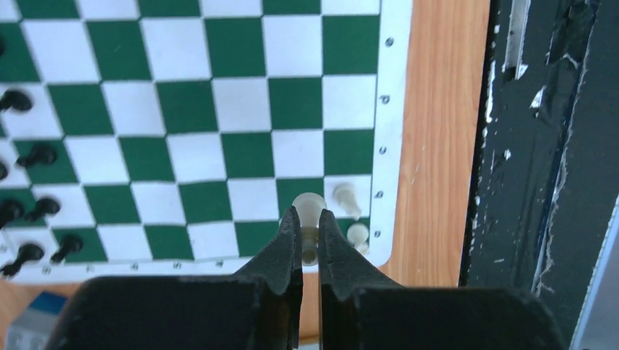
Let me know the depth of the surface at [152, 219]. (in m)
0.252 metres
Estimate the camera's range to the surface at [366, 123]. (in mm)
227 millimetres
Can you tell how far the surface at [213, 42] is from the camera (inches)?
7.9 inches
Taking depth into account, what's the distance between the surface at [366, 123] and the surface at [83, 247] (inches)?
9.9 inches
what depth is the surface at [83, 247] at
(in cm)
26.0 centimetres
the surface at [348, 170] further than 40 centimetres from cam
no
